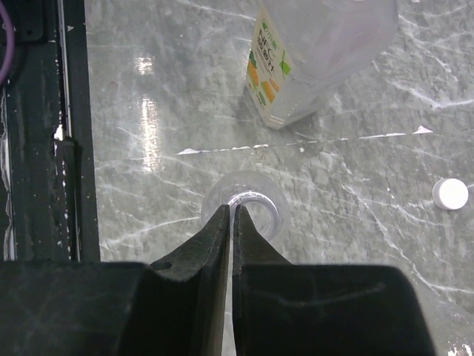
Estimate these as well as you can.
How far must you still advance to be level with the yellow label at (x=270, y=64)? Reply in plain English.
The fingertips would draw level with the yellow label at (x=270, y=64) after a forward move of 14.1 cm.
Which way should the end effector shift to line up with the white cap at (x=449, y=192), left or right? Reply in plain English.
Measured against the claw, the white cap at (x=449, y=192) lies right.
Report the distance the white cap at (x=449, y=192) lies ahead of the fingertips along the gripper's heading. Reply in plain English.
Along the tool axis, the white cap at (x=449, y=192) sits beyond the tool tip by 13.6 cm.
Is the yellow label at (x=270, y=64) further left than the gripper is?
no
